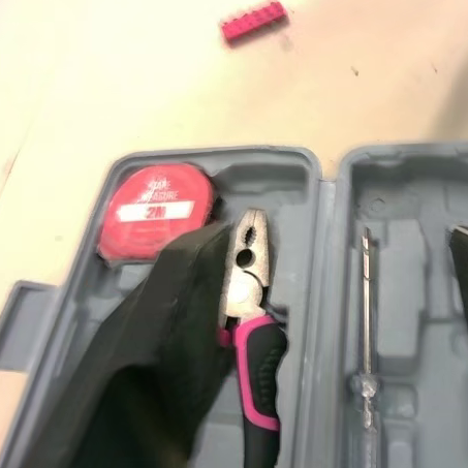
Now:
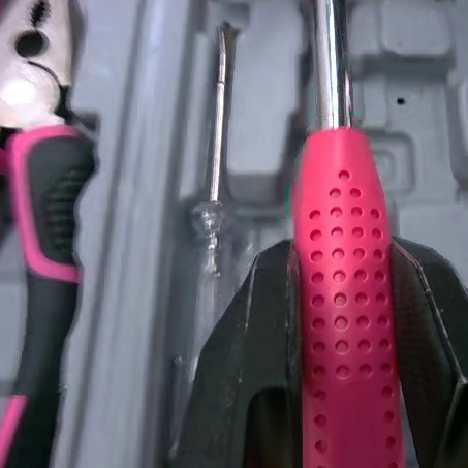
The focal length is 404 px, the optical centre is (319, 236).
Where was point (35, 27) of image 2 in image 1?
[247, 246]
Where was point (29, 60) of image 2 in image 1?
[244, 269]
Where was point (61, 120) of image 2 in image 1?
[263, 311]
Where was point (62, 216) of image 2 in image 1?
[266, 381]
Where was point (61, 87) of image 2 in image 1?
[263, 287]
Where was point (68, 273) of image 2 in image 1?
[271, 423]
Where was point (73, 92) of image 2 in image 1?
[271, 291]
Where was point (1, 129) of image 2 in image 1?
[228, 318]
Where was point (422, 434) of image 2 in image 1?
on the gripper
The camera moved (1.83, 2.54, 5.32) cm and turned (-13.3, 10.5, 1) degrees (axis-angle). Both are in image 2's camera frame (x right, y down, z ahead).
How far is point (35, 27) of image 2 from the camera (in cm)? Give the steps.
Match in image 1: (247, 246)
Lens distortion: too large to triangulate
Estimated depth ≈ 11.5 cm
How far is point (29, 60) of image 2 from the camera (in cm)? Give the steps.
Match in image 1: (244, 269)
Lens distortion: too large to triangulate
Estimated depth ≈ 11.2 cm
